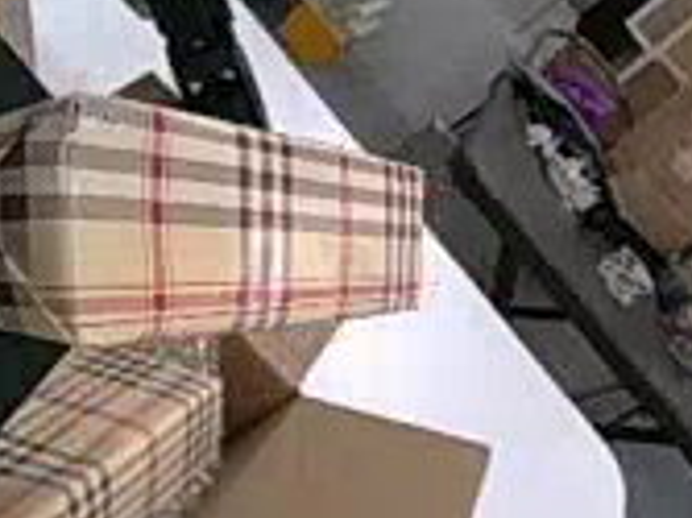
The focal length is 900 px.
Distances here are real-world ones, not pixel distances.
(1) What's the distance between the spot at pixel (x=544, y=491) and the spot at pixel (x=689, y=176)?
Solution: about 1.167 m
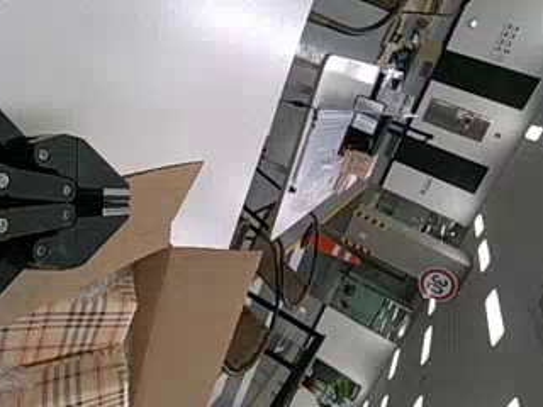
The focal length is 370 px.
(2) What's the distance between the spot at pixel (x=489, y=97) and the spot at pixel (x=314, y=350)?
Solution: about 9.179 m
